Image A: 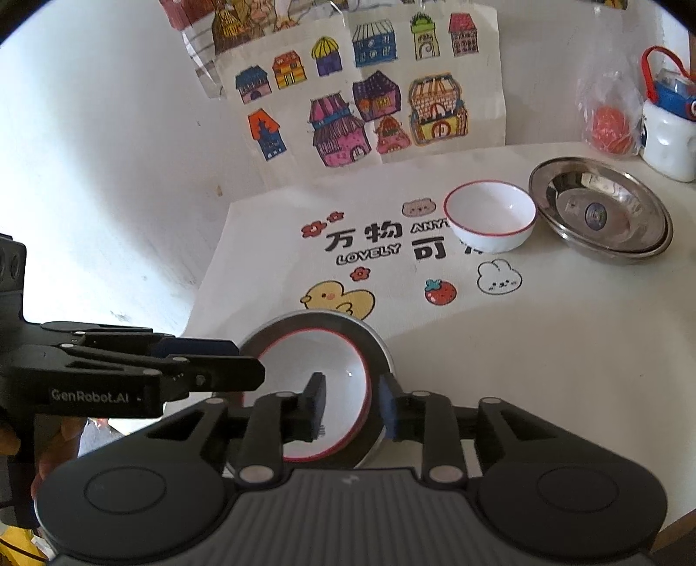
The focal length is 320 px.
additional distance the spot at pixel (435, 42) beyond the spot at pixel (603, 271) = 7.3 centimetres.
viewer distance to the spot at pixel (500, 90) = 33.8 centimetres.
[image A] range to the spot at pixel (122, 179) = 44.7 centimetres.
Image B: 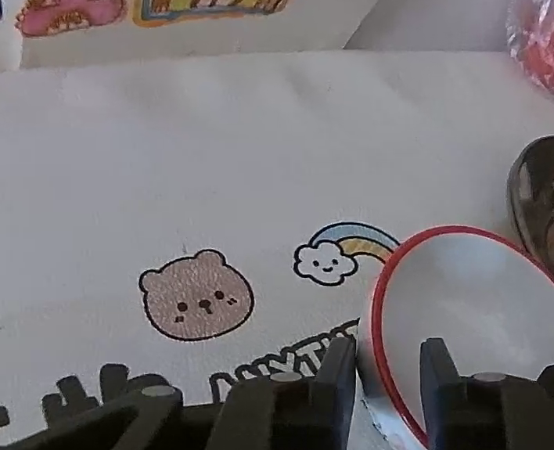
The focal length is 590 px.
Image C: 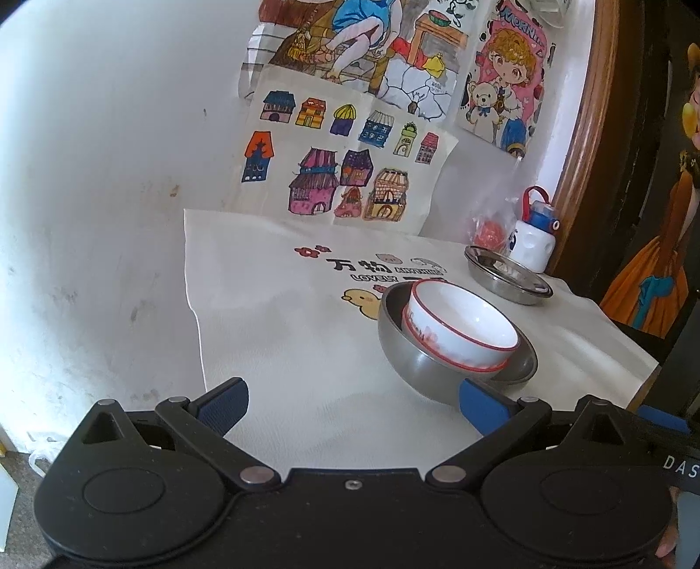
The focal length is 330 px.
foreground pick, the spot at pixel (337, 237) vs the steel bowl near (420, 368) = The steel bowl near (420, 368).
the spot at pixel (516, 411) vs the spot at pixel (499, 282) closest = The spot at pixel (516, 411).
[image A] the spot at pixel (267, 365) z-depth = 18.5 centimetres.
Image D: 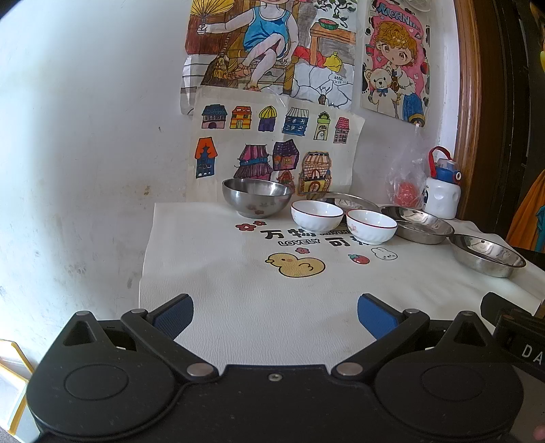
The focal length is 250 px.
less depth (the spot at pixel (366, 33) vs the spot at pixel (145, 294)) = The spot at pixel (145, 294).
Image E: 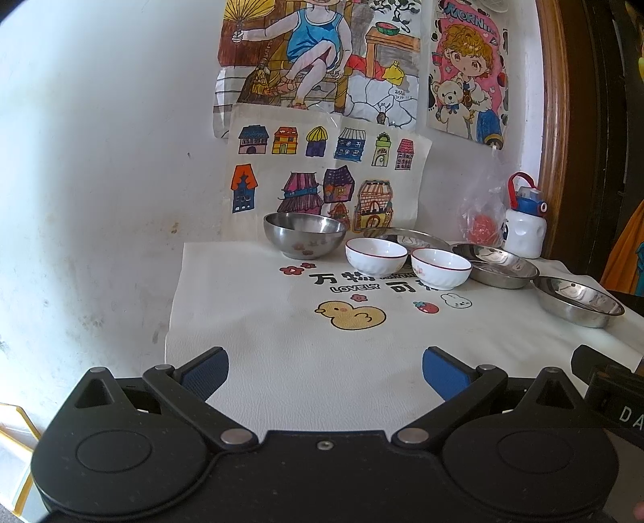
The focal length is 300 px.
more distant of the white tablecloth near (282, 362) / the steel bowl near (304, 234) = The steel bowl.
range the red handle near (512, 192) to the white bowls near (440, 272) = 38.8 centimetres.
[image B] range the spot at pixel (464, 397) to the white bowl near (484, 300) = 9.4 centimetres.
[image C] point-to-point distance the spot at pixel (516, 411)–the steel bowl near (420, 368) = 10.3 centimetres.
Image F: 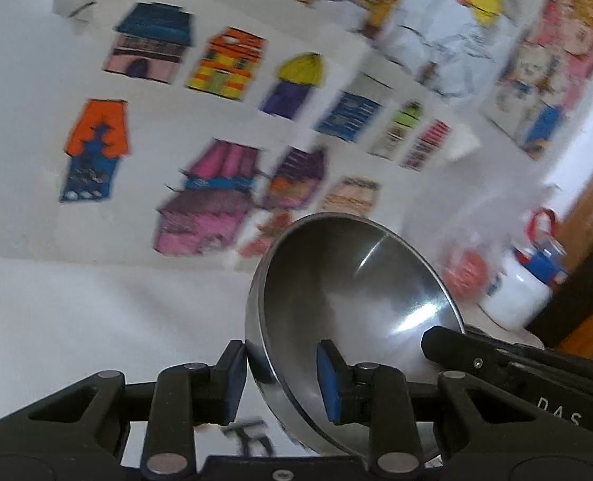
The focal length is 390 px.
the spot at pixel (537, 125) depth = 46.8 centimetres.
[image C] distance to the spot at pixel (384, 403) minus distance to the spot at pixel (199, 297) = -4.3 centimetres.
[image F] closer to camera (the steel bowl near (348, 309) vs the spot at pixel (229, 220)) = The steel bowl near (348, 309).
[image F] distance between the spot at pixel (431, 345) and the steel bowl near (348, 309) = 4.8 centimetres.
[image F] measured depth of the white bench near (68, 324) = 22.6 centimetres.
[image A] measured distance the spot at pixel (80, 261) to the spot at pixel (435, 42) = 88.7 centimetres.
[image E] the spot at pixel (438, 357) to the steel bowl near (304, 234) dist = 31.8 centimetres.
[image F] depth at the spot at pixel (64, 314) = 22.9 centimetres.
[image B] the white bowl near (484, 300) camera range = 19.1 centimetres.
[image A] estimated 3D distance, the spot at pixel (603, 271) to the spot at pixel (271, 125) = 44.4 centimetres.
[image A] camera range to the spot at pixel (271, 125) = 39.9 centimetres.
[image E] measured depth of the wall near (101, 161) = 36.8 centimetres.
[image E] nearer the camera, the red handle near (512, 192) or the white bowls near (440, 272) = The white bowls.
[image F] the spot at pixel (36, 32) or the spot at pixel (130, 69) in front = The spot at pixel (36, 32).
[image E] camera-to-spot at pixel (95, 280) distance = 43.6 centimetres.
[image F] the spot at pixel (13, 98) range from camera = 17.6 centimetres.
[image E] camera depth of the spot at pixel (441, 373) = 11.4 centimetres.
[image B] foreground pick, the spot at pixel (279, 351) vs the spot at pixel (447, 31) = The spot at pixel (279, 351).
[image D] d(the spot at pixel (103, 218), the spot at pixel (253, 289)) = 39.1 centimetres.
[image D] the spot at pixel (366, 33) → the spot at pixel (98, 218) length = 74.6 centimetres.
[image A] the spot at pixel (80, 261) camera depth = 60.3 centimetres.
